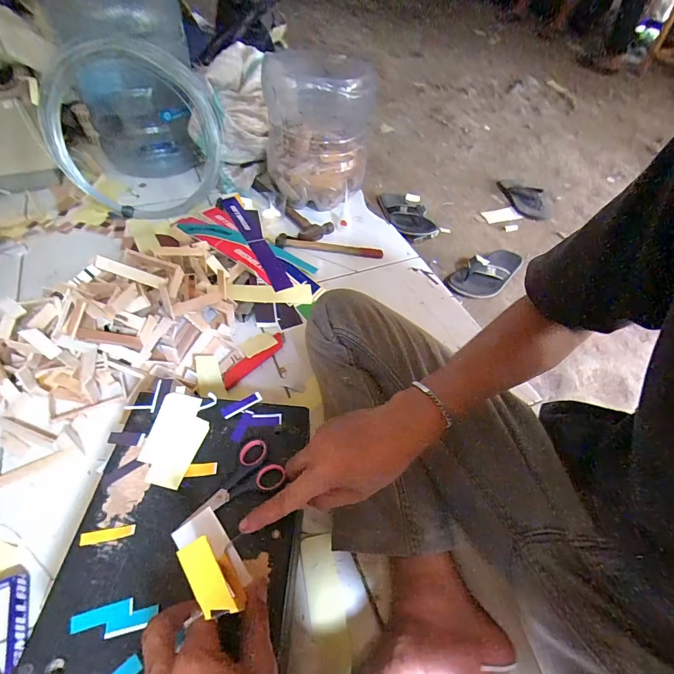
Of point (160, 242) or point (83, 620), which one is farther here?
point (160, 242)

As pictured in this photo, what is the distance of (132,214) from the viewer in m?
0.820

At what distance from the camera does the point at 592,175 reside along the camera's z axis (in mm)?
1552

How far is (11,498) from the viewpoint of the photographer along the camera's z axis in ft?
1.548

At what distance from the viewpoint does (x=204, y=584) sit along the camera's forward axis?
0.793 ft

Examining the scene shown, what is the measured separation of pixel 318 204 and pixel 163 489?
2.389 ft

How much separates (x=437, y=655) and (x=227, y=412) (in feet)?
1.077

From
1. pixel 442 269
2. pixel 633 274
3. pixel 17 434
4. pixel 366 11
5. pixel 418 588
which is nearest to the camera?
pixel 633 274

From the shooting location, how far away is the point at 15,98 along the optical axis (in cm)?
69.3

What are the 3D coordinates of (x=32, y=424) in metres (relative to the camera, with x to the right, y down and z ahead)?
(-0.442, 0.126, 0.533)

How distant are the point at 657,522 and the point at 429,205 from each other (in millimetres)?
1100

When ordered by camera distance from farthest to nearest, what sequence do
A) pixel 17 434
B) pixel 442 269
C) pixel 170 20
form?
pixel 442 269, pixel 170 20, pixel 17 434

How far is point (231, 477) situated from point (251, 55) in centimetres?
102.0

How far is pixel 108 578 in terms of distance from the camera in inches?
12.79

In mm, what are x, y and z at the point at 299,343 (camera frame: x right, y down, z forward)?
(-66, 12, 653)

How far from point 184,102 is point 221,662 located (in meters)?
0.882

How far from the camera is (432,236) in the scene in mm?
1101

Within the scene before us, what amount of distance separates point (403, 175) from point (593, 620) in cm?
144.3

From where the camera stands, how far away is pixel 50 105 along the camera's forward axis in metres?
0.733

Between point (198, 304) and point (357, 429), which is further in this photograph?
point (198, 304)

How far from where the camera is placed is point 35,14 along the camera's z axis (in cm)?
81.8

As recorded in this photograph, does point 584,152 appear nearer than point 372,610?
No

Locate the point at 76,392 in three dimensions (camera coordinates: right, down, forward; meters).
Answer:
(-0.392, 0.084, 0.555)
